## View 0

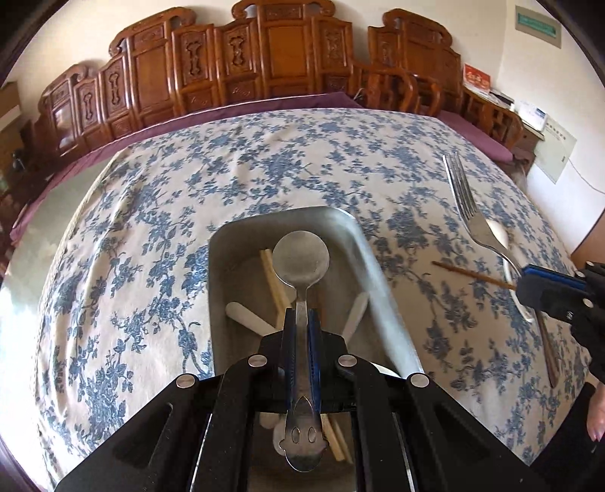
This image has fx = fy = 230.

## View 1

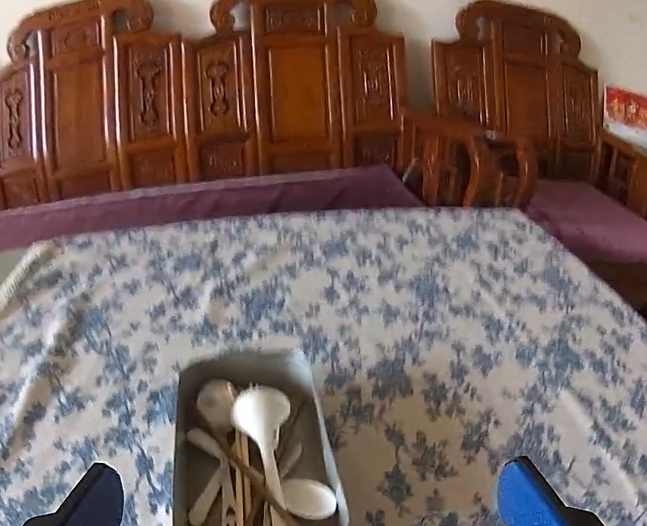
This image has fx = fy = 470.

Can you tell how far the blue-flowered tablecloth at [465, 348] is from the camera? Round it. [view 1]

About 53 centimeters from the camera.

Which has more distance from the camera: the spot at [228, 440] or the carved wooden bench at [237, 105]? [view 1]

The carved wooden bench at [237, 105], it's more distant.

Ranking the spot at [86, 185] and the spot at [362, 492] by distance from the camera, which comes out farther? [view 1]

The farther one is the spot at [86, 185].

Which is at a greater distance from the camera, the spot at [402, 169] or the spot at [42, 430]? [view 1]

the spot at [402, 169]

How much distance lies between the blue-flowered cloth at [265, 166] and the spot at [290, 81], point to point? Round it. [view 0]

Close to 94 centimeters.

